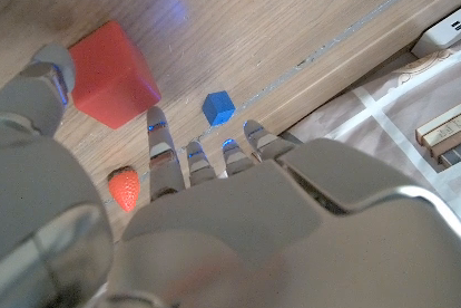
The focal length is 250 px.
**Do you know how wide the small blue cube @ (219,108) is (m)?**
0.034

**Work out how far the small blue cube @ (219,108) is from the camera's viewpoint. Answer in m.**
0.274

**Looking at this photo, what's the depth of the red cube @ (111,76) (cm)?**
14.0

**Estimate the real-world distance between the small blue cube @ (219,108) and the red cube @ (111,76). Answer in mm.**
152

